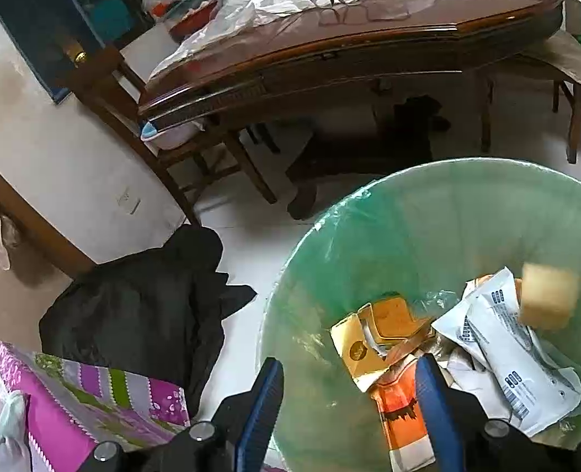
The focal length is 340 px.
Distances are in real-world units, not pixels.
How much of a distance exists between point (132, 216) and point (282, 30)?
1149 mm

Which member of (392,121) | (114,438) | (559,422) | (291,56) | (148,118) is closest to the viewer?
(559,422)

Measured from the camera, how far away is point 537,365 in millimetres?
174

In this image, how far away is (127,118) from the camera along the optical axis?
128.9 cm

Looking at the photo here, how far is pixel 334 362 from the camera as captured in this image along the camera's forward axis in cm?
23.2

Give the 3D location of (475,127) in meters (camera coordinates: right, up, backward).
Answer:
(0.767, 0.499, -1.254)

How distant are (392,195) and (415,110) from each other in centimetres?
113.5

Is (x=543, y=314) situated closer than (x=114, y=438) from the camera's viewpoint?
Yes

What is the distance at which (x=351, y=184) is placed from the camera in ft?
4.346

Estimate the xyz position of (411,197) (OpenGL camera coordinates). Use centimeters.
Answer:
(8.6, 2.9, -23.3)

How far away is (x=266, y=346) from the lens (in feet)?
0.605

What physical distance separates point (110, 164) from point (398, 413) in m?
1.488

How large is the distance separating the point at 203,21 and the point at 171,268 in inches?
46.73

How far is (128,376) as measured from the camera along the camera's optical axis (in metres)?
0.646

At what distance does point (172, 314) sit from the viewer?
110.6cm

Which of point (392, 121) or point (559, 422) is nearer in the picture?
point (559, 422)

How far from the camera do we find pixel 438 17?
0.370 meters

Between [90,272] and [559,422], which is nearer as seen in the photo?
[559,422]

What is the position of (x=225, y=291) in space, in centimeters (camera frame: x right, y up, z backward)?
(-24.8, -20.1, -124.8)

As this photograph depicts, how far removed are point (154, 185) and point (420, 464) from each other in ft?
5.243

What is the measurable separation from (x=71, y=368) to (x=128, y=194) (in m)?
1.048

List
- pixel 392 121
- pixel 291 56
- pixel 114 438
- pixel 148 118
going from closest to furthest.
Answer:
pixel 114 438, pixel 291 56, pixel 148 118, pixel 392 121

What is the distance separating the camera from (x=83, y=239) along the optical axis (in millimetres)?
1219
